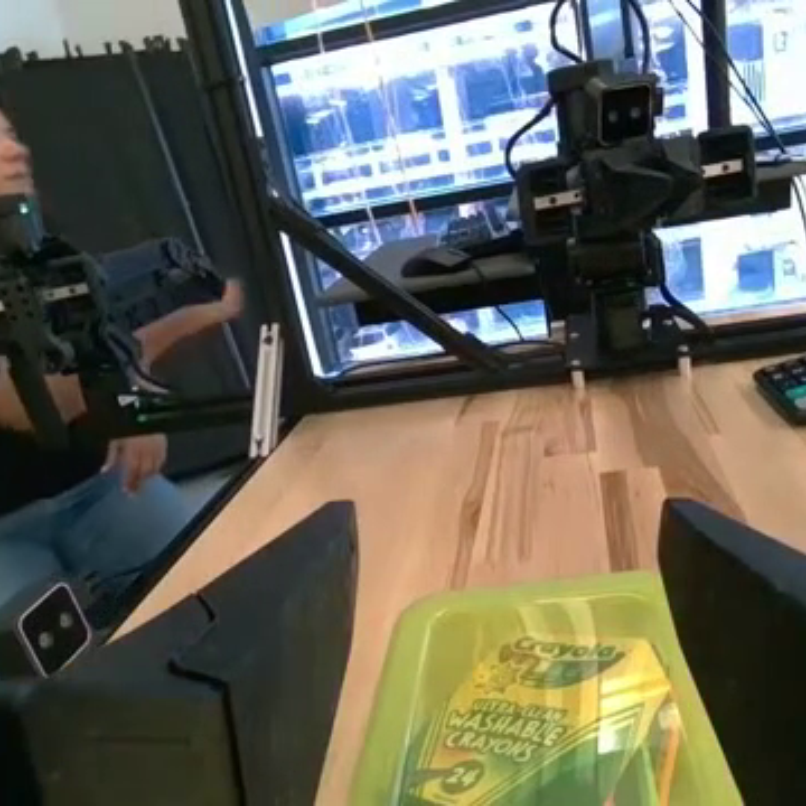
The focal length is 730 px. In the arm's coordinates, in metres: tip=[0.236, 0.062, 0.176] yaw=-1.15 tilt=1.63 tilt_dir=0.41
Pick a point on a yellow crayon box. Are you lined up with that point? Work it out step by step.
Yellow crayon box: pixel (554, 688)
Going straight down, the gripper lands: below the picture
Error right in the picture ≈ 0.009 m
Error up in the picture ≈ 0.189 m
Picture right, in the arm's axes = (cos(yaw), sin(yaw)) = (cos(-1.15), sin(-1.15)) = (0.408, -0.913)
Picture up, in the arm's axes = (-sin(yaw), cos(yaw)) = (0.913, 0.408)
Move = error right × picture right + error up × picture up = 0.009 × (0.408, -0.913) + 0.189 × (0.913, 0.408) = (0.176, 0.069) m
Target = tip + move = (0.236, 0.062) + (0.176, 0.069) = (0.412, 0.131) m
Length of the move = √(0.176² + 0.069²) = 0.189 m
Lined up (within 0.02 m)? 0.189 ≥ 0.02, so no
